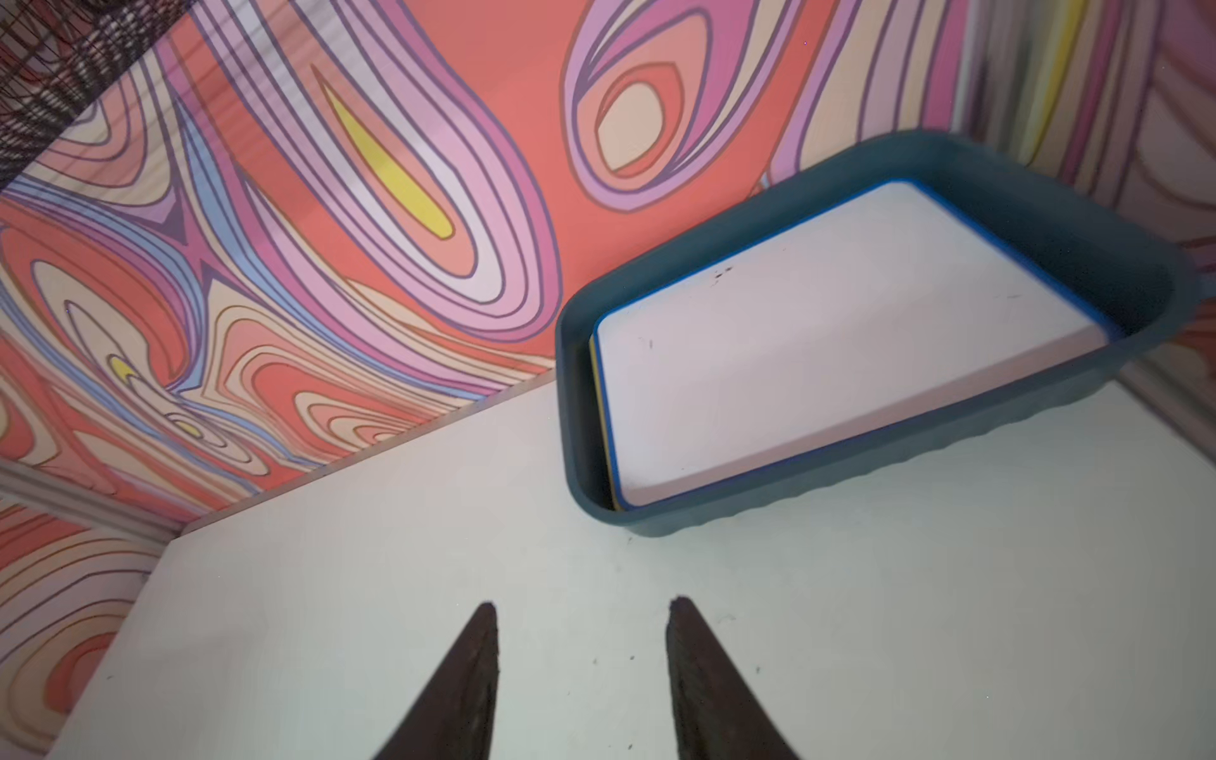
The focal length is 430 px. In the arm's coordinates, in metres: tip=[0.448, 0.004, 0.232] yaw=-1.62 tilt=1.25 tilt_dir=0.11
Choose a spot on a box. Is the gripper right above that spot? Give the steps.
Box: at (572, 420)
Going straight down, the gripper lands at: (758, 736)
Error right in the image: about -0.086 m
Error up in the image: about 0.187 m
Image right, in the arm's axes = (cos(yaw), sin(yaw)) = (cos(-1.62), sin(-1.62)) = (-0.049, -0.999)
Image up, in the arm's axes = (-sin(yaw), cos(yaw)) = (0.999, -0.049)
Move = error right * image right + error up * image up = -0.086 * (-0.049, -0.999) + 0.187 * (0.999, -0.049) = (0.191, 0.077) m
Goal = tip + move = (0.448, 0.004) + (0.191, 0.077) = (0.639, 0.081) m
Distance to move = sqrt(0.191^2 + 0.077^2) = 0.206 m
Lined up (within 0.02 m)? 0.206 >= 0.02, so no
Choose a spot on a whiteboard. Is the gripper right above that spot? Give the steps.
Whiteboard: at (841, 341)
Going straight down, the gripper lands at: (758, 736)
Error right in the image: about 0.124 m
Error up in the image: about 0.214 m
Image right, in the arm's axes = (cos(yaw), sin(yaw)) = (cos(-1.62), sin(-1.62)) = (-0.049, -0.999)
Image up, in the arm's axes = (-sin(yaw), cos(yaw)) = (0.999, -0.049)
Move = error right * image right + error up * image up = 0.124 * (-0.049, -0.999) + 0.214 * (0.999, -0.049) = (0.208, -0.134) m
Goal = tip + move = (0.448, 0.004) + (0.208, -0.134) = (0.656, -0.130) m
Distance to move = sqrt(0.208^2 + (-0.134)^2) = 0.247 m
Lined up (within 0.02 m)? 0.247 >= 0.02, so no
